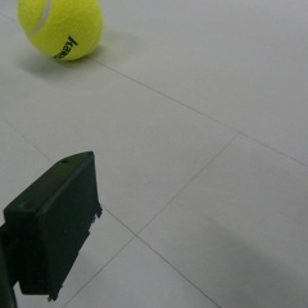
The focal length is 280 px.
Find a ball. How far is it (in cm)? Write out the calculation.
Position in the image: (61, 26)
Opposite edges: (25, 30), (102, 30)
Size in the image = 102 - 25 = 77 px
Physical size ≈ 5.9 cm
Distance from the camera = focal length · physical size / size in the image = 280 · 5.9 / 77 = 21.5 cm
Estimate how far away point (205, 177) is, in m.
0.158
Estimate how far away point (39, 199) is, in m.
0.068
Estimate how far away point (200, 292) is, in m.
0.117
